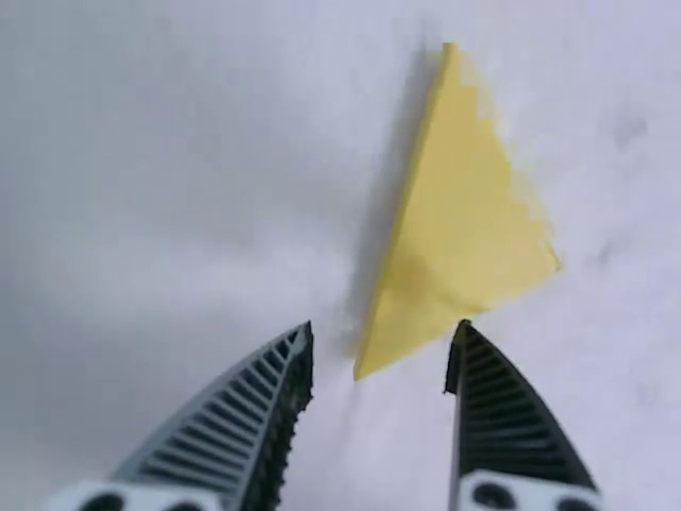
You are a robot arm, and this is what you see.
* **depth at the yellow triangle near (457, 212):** 14 centimetres
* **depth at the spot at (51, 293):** 16 centimetres
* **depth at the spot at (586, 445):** 17 centimetres
